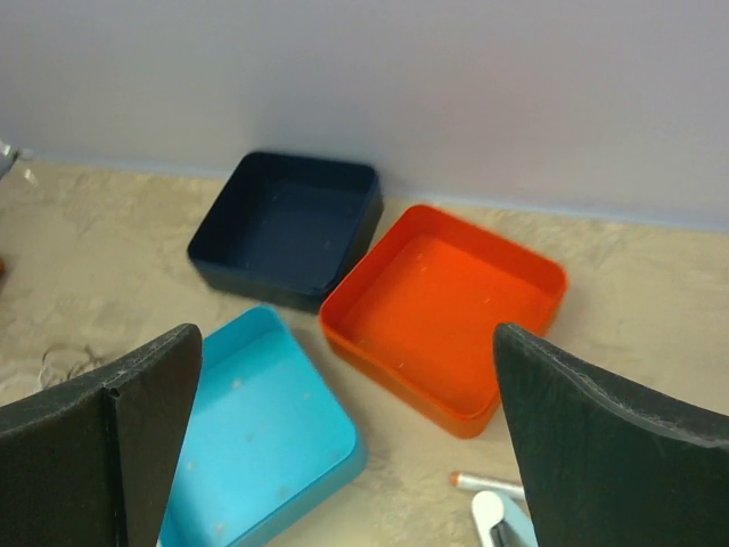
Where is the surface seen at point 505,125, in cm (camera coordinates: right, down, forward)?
(14.4, -15.2, 51.5)

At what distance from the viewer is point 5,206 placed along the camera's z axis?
0.737 m

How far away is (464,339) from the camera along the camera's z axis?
1.674ft

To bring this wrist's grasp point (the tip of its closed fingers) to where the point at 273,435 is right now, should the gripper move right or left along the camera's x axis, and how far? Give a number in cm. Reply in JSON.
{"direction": "left", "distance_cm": 8.3}

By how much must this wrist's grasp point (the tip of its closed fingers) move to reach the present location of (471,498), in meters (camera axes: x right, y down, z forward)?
(0.098, 0.177, 0.277)

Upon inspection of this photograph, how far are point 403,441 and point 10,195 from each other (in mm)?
714

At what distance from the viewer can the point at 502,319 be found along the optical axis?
51.6 centimetres

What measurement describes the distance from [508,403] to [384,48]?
0.425 metres

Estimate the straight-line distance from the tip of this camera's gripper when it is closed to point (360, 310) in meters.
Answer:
0.396

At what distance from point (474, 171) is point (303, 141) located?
21.0cm

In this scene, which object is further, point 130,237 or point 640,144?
point 130,237

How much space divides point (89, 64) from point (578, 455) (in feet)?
2.283

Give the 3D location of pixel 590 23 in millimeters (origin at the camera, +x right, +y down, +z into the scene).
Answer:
(185, -205, 410)

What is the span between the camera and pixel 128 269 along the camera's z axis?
629 millimetres

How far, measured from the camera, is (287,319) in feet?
1.820

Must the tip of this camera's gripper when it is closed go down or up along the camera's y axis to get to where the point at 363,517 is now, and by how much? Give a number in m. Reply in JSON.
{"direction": "down", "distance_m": 0.197}

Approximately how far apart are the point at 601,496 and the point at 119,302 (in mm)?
621

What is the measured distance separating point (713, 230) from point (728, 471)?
23.51 inches

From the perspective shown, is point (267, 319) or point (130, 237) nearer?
point (267, 319)

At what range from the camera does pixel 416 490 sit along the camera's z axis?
17.18 inches

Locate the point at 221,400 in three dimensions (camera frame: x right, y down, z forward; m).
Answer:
(-0.149, 0.132, 0.507)

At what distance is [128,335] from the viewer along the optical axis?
572 millimetres

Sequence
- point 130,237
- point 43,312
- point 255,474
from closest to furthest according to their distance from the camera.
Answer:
1. point 255,474
2. point 43,312
3. point 130,237

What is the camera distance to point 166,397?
11.9 centimetres

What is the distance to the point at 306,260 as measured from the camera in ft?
1.951

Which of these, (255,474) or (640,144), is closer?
(255,474)

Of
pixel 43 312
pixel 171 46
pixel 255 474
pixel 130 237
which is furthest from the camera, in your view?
pixel 130 237
